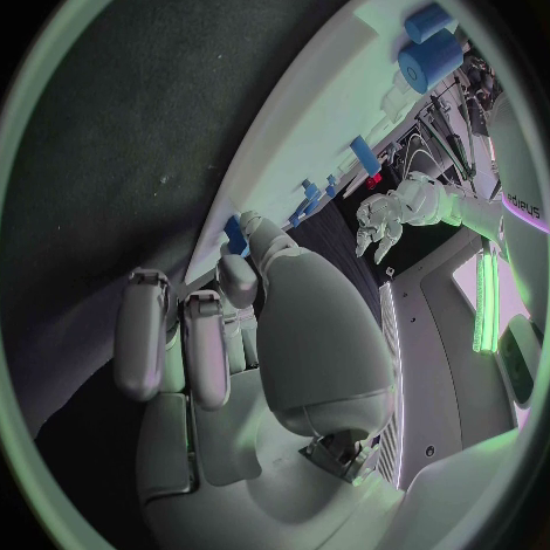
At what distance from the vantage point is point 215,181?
0.086 metres

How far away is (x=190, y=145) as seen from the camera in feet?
0.167

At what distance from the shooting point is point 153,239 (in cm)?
7.7

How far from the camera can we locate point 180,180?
0.062m

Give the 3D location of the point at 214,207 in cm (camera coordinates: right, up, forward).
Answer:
(-4.2, 3.8, 10.3)

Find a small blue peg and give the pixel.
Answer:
(233, 235)

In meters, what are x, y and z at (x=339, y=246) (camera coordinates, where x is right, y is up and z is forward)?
(0.832, 0.294, 1.917)

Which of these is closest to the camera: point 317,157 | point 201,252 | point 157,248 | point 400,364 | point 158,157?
point 158,157

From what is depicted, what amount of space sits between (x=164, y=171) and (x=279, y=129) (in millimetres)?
54

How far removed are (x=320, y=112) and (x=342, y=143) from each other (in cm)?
8.1

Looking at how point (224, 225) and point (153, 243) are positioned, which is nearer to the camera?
point (153, 243)

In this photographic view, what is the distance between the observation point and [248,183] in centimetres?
8.5

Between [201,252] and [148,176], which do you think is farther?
[201,252]

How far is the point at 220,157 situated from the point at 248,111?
24 millimetres

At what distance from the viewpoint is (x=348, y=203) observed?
7.152ft

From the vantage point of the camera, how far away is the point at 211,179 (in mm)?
80

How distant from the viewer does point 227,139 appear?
0.064 metres

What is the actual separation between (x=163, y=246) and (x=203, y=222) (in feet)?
0.113
